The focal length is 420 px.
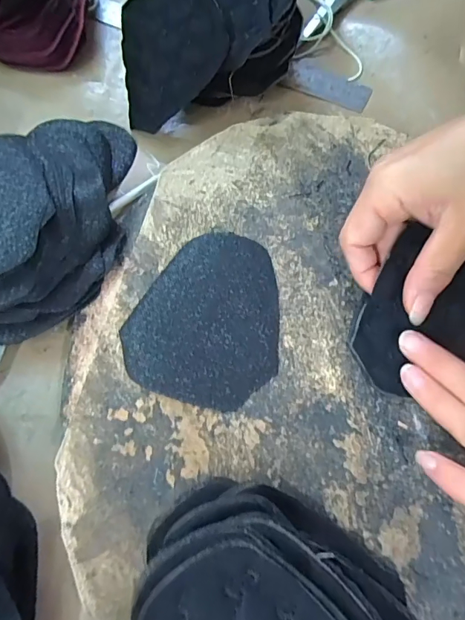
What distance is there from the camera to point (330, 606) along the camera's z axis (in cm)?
15.2

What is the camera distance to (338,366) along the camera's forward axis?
9.47 inches

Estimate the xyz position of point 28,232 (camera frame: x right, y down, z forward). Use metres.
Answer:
(-0.110, -0.043, 0.233)

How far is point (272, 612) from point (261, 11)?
0.323 meters

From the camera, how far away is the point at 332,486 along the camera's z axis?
221 mm

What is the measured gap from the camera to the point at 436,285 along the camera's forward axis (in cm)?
21.7

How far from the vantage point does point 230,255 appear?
26.3 cm

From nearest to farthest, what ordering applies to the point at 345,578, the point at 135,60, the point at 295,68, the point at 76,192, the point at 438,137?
the point at 345,578 < the point at 438,137 < the point at 76,192 < the point at 135,60 < the point at 295,68

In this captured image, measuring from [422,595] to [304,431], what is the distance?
9.1cm

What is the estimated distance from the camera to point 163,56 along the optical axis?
0.935 ft

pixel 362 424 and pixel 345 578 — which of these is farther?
pixel 362 424

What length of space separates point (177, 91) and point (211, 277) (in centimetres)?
13.6

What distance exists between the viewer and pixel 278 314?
25.2 cm

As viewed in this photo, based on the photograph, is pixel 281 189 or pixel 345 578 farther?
pixel 281 189

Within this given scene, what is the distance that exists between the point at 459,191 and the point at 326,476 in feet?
0.516

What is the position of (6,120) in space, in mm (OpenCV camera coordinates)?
(-176, -148, 332)

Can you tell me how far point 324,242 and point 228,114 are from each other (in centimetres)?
13.7

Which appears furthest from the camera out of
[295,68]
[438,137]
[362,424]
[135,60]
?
[295,68]

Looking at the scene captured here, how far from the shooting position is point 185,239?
27.4 cm

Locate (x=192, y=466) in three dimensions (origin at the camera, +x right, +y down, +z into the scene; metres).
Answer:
(-0.021, 0.082, 0.229)

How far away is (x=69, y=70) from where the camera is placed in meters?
0.337

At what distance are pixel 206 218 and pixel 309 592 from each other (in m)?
0.208

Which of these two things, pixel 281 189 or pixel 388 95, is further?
pixel 388 95
